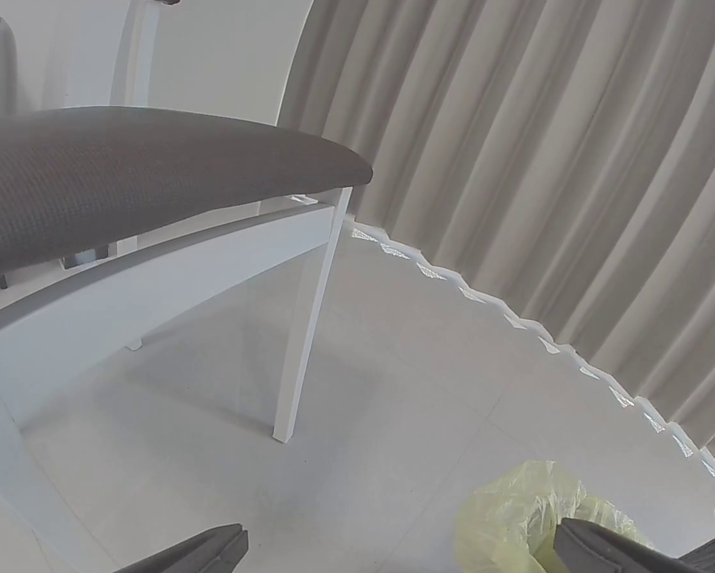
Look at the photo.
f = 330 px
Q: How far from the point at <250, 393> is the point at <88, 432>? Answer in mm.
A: 294 mm
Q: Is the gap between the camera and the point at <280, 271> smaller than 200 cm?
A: yes
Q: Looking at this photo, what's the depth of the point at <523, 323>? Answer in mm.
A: 1296 mm
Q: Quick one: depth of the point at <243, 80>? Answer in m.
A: 1.66 m
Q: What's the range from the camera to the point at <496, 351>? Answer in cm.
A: 103 cm
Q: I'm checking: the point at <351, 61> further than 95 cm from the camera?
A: yes
